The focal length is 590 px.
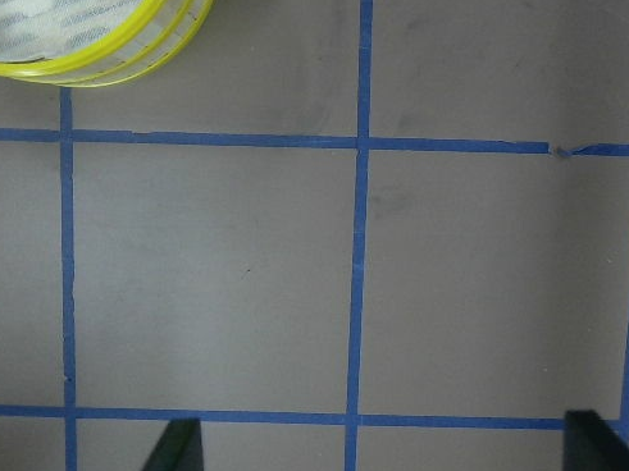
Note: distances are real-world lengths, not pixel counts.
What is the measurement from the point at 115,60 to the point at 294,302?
0.776ft

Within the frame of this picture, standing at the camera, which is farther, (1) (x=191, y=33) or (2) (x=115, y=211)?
(2) (x=115, y=211)

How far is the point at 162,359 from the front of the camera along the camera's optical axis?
0.518 meters

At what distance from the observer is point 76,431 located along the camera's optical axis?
0.532 m

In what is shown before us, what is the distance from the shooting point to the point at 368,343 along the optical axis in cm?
50.9

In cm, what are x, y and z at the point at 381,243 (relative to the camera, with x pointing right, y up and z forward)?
(5.6, -0.7, 49.5)

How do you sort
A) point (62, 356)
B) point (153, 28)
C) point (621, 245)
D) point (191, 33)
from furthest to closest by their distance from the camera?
1. point (62, 356)
2. point (621, 245)
3. point (191, 33)
4. point (153, 28)

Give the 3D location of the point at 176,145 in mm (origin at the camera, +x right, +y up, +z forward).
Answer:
(-114, 74, 488)

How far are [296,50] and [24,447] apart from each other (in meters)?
0.415

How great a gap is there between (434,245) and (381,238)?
45mm

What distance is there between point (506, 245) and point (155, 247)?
29.4cm

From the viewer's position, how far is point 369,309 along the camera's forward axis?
19.85 inches

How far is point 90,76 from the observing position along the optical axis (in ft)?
1.340

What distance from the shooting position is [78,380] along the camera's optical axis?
0.524 m

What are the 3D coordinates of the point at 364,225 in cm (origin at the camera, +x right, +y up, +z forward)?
(4.2, 0.8, 49.3)

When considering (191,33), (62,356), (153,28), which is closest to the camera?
(153,28)

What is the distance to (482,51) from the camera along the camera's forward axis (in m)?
0.466

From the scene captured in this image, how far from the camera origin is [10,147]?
494mm

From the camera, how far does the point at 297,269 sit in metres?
0.501

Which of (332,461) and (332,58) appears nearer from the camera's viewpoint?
(332,58)

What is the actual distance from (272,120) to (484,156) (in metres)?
0.177

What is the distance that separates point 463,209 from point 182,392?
0.286 metres
